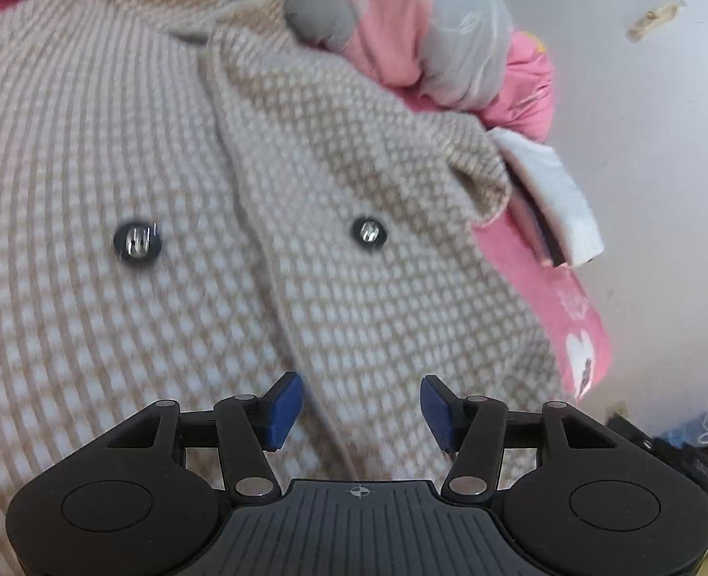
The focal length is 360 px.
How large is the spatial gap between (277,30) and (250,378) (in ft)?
1.257

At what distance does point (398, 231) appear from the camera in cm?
29.4

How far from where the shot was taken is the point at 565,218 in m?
0.539

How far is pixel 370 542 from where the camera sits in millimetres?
45

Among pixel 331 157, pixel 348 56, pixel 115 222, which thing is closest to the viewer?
pixel 115 222

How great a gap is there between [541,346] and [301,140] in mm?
267

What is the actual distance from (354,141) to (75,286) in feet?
0.796

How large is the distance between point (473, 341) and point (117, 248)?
24.2cm

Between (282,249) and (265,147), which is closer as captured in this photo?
(282,249)

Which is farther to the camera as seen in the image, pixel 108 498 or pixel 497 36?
pixel 497 36

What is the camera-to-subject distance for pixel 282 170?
25.1cm

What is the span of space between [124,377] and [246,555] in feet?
0.383

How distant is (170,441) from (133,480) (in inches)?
0.65

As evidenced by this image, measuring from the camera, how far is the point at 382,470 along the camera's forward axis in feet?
0.588

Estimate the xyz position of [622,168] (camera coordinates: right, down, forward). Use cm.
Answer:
(107.4, -49.0, 108.3)

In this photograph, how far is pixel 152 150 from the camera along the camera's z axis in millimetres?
188

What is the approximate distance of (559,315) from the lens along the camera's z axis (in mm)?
525

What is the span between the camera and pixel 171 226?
0.176m

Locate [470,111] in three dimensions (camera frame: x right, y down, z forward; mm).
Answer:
(242, -372, 661)

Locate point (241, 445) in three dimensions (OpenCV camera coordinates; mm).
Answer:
(-26, 36, 75)

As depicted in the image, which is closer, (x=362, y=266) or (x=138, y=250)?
(x=138, y=250)

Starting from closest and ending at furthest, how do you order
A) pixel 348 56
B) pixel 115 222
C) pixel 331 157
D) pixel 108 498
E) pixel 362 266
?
pixel 108 498 < pixel 115 222 < pixel 362 266 < pixel 331 157 < pixel 348 56

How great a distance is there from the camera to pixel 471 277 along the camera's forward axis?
0.945 feet
